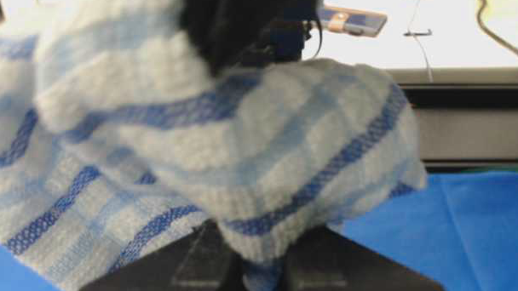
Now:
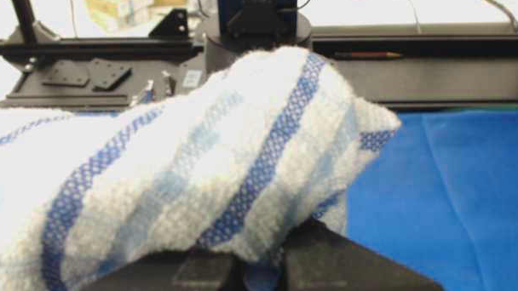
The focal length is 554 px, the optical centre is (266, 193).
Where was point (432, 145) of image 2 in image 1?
[452, 211]
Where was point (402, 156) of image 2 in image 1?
[419, 224]
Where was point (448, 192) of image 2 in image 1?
[473, 269]
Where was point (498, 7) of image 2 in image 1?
[513, 51]
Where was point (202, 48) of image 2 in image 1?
hidden
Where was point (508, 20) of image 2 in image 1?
out of view
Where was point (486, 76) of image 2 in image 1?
[506, 129]
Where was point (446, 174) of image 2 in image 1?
[470, 247]
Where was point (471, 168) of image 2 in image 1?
[497, 240]
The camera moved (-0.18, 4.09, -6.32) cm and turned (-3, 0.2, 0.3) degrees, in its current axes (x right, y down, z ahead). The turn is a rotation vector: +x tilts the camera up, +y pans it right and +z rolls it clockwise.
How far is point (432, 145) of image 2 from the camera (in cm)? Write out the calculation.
Match in image 1: (452, 211)
Lens distortion: small
Without the rotation = (452, 211) rotated by (3, -0.2, -0.3) degrees = (450, 181)
Parallax in y = 181 - 145 = 36 px
Pixels from centre = 181 - 193 = -12 px
Depth = (focal length · move down - pixels from centre · move ahead) / parallax = (554 · 4.09 - (-12) · (-6.32)) / 36 = (2265.86 - 75.84) / 36 = 2190.02 / 36 = 60.8 cm
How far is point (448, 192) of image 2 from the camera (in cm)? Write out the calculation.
Match in image 1: (473, 269)
Lens distortion: small
Without the rotation = (473, 269) rotated by (3, -0.2, -0.3) degrees = (470, 238)
Parallax in y = 238 - 192 = 46 px
Pixels from centre = 238 - 193 = 45 px
Depth = (focal length · move down - pixels from centre · move ahead) / parallax = (554 · 4.09 - 45 · (-6.32)) / 46 = (2265.86 - (-284.4)) / 46 = 2550.26 / 46 = 55.4 cm
